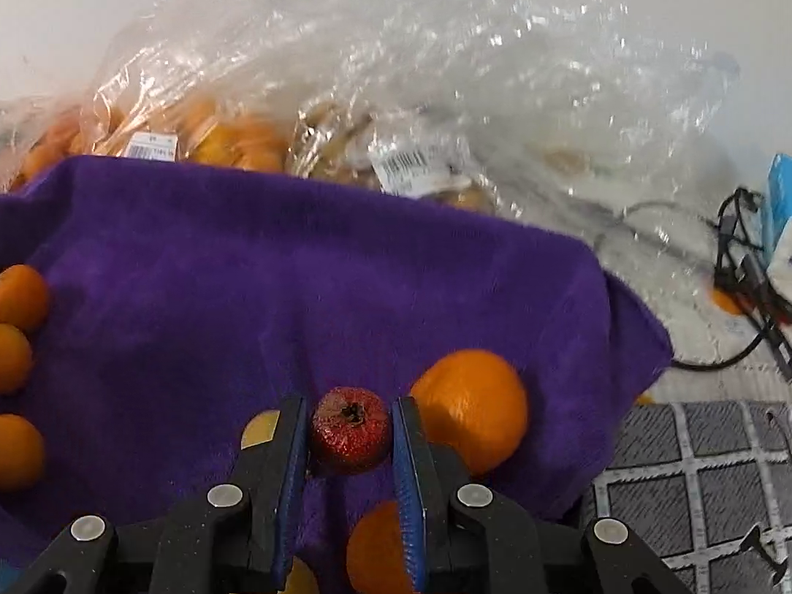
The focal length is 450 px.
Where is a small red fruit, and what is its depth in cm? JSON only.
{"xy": [349, 430], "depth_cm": 10.8}
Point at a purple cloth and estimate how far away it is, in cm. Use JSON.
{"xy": [267, 280], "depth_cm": 21.8}
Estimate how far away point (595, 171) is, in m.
0.249
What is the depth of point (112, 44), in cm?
26.7
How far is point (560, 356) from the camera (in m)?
0.157
